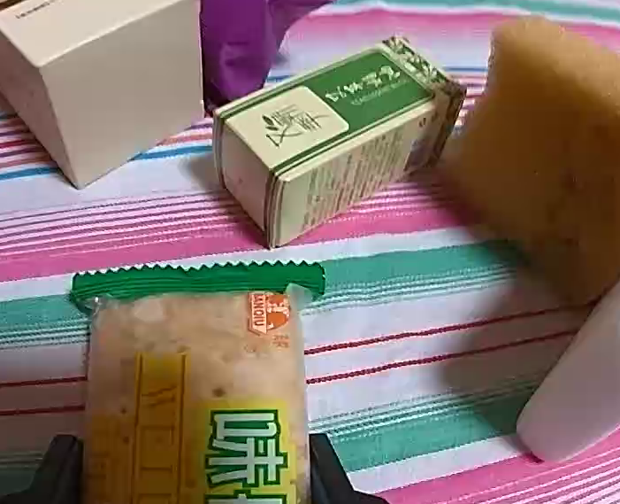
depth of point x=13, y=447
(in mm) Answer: 114mm
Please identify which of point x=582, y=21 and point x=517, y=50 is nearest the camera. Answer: point x=517, y=50
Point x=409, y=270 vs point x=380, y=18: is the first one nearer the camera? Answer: yep
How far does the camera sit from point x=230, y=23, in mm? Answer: 159mm
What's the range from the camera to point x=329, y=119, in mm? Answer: 142mm
